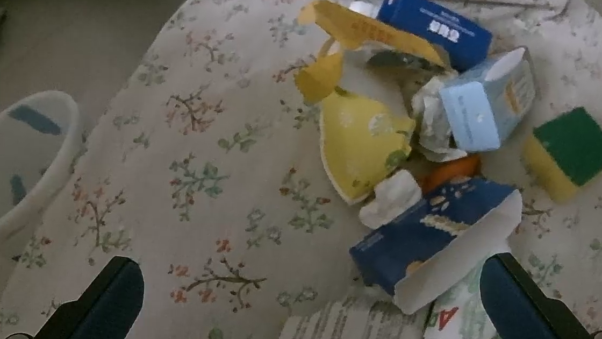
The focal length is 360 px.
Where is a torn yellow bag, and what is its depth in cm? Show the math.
Location: (363, 141)
Edge pixels: (295, 80), (413, 132)
Size in the image = √((413 - 295)² + (132 - 80)²) = 129 px
Actual size ≈ 8.4 cm
Depth = focal length × actual size / size in the image = 360 × 8.4 / 129 = 23.4 cm
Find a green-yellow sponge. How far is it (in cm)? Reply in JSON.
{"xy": [570, 152], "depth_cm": 23.1}
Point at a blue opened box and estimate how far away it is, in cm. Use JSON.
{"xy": [428, 233], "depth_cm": 18.8}
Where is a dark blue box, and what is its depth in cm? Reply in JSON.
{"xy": [438, 34], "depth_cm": 28.5}
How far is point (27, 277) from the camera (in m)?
0.177
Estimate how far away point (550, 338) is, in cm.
5.8
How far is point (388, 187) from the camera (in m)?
0.223
